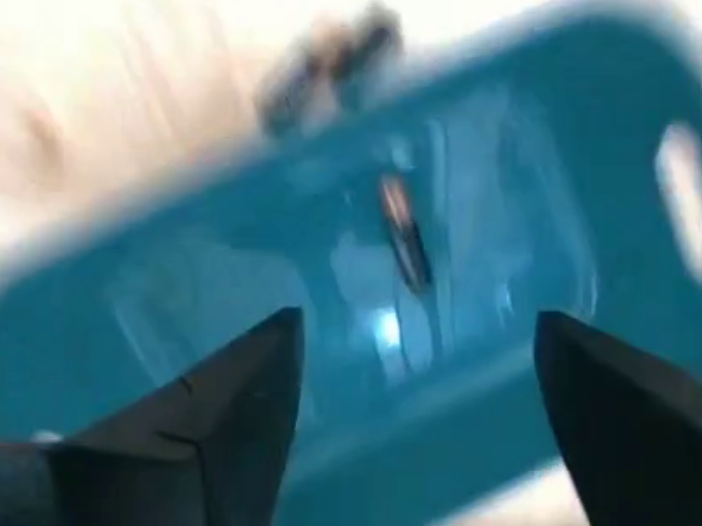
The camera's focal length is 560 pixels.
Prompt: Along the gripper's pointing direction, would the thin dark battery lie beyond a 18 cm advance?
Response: no

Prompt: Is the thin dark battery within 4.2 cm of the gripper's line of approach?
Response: yes

